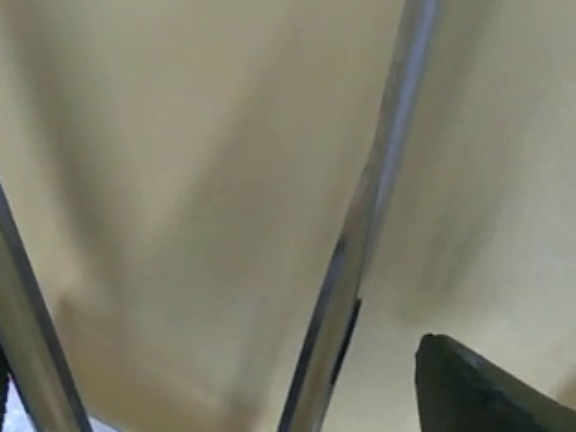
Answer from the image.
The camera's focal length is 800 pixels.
line length pixel column 247, row 381 to pixel column 172, row 17 (inches)	3.0
depth to pixel column 405, row 394 (inches)	6.6
pixel column 494, row 375 depth (inches)	4.8
pixel column 172, row 17 depth estimate (inches)	5.5
pixel column 558, row 177 distance from viewpoint (inches)	5.9
viewer distance to pixel column 247, row 381 (inches)	6.6
pixel column 558, row 177 to pixel column 494, row 375 dist (inches)	1.8
